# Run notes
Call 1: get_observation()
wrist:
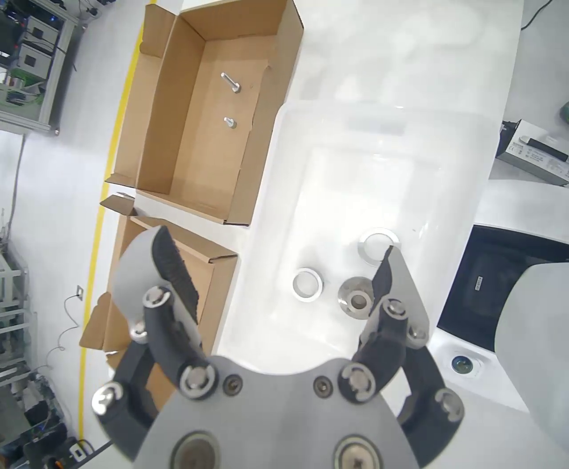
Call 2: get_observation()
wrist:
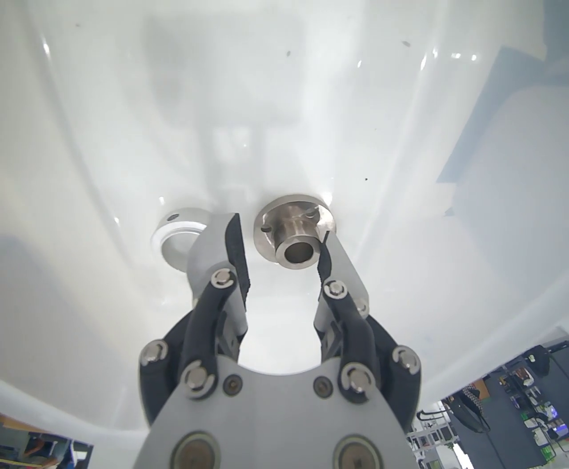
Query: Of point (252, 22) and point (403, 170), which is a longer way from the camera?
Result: Point (403, 170)
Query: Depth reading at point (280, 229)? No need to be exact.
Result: About 134 mm
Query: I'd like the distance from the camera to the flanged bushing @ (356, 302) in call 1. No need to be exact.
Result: About 270 mm
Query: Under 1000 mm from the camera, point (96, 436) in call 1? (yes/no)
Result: No
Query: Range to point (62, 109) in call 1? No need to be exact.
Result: About 2065 mm
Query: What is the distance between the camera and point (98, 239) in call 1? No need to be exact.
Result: About 1816 mm
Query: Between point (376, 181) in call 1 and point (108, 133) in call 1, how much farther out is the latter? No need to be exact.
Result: About 1473 mm
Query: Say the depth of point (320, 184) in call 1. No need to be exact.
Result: About 307 mm
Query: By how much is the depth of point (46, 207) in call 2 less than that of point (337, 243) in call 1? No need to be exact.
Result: 177 mm
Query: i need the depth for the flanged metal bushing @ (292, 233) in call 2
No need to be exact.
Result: About 127 mm
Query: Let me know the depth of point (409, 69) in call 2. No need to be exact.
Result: About 96 mm
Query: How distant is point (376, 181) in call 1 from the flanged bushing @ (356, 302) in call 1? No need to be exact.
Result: About 159 mm
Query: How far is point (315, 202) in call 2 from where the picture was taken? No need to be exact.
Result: About 133 mm
